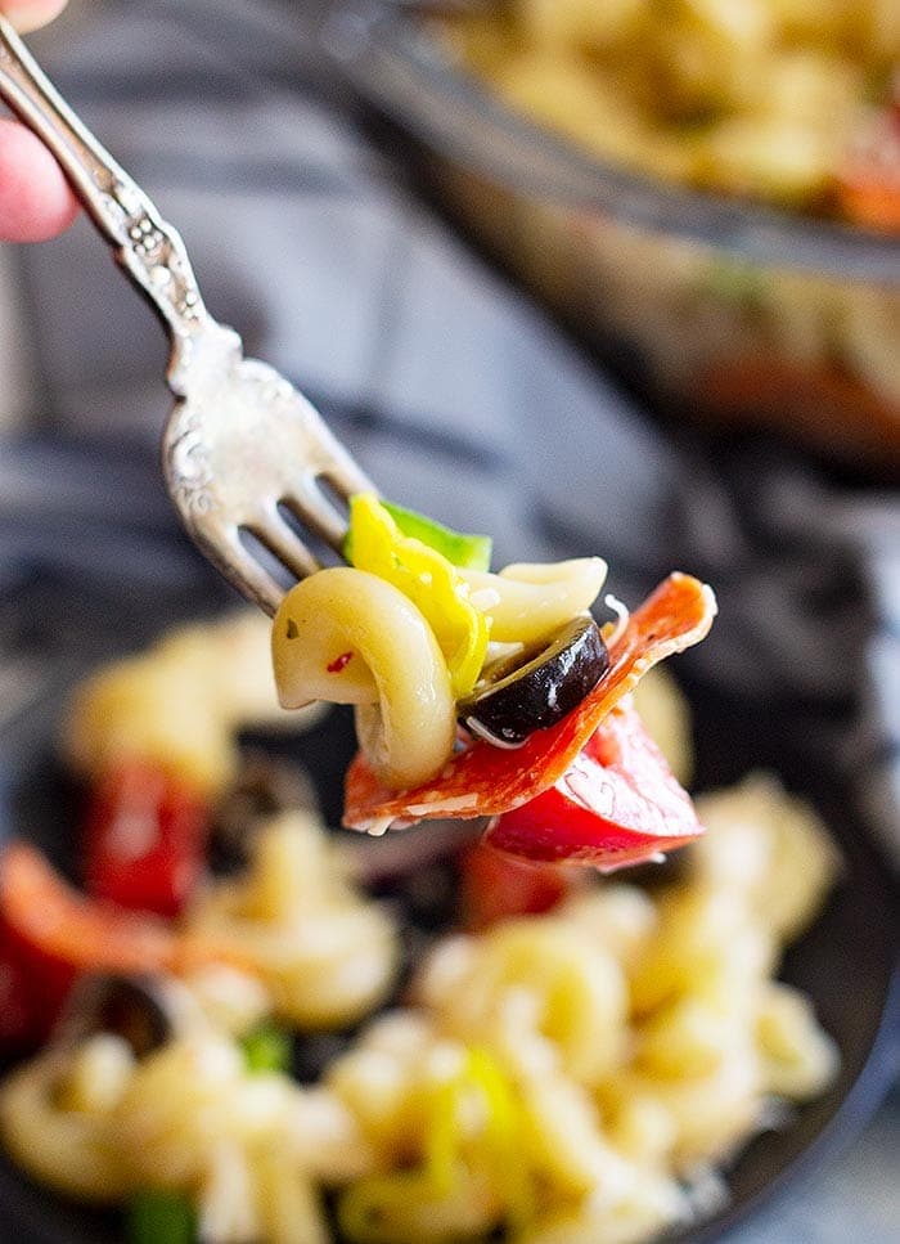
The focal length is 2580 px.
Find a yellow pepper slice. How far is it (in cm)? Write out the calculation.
Position in the image: (422, 588)
Opposite edges: (355, 498), (481, 665)
Size in pixels = √((481 − 355)² + (665 − 498)²) = 209 px
Real size ≈ 2.5 cm
Distance from the camera = focal length × real size / size in pixels = 2580 × 2.5 / 209 = 30.9 cm
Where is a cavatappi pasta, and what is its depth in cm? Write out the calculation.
Position in the image: (413, 636)
Opposite edges: (277, 685), (606, 569)
Size in pixels = √((606 − 277)² + (685 − 569)²) = 349 px
Real size ≈ 4.2 cm
Distance from the camera = focal length × real size / size in pixels = 2580 × 4.2 / 349 = 31.0 cm
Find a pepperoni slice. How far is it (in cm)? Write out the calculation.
Position in the image: (547, 748)
Opposite edges: (349, 827), (714, 606)
Size in pixels = √((714 − 349)² + (827 − 606)²) = 427 px
Real size ≈ 5.0 cm
Distance from the camera = focal length × real size / size in pixels = 2580 × 5.0 / 427 = 30.2 cm
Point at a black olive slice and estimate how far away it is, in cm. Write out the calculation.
Position in the image: (539, 687)
Opposite edges: (473, 733), (602, 641)
Size in pixels = √((602 − 473)² + (733 − 641)²) = 158 px
Real size ≈ 1.9 cm
Distance from the camera = focal length × real size / size in pixels = 2580 × 1.9 / 158 = 31.0 cm
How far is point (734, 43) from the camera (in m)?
0.519
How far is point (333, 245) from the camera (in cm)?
55.2
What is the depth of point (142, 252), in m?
0.316
